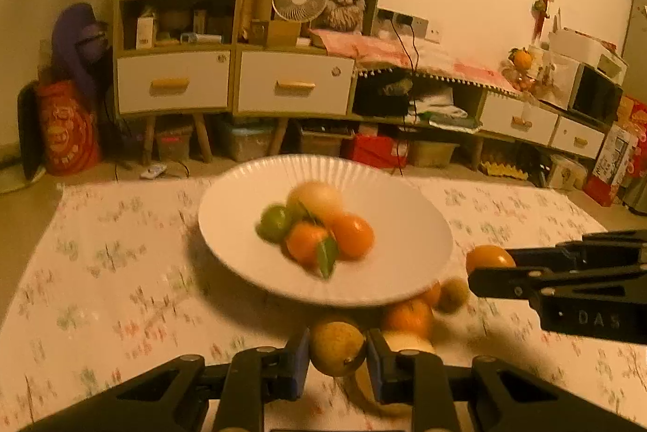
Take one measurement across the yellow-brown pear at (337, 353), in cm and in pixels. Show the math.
Physical size ~ 2.5 cm
Edge pixels: (337, 377), (338, 321)
Size in pixels = sqrt((338 - 337)**2 + (377 - 321)**2) = 56 px
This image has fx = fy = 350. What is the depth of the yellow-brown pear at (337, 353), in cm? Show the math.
Depth = focal length * physical size / size in pixels = 350 * 2.5 / 56 = 15.6 cm
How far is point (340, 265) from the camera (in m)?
0.290
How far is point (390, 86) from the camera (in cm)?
106.8
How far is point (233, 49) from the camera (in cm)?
88.6
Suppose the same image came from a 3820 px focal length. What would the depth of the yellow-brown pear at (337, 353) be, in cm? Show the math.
Depth = focal length * physical size / size in pixels = 3820 * 2.5 / 56 = 170.5 cm
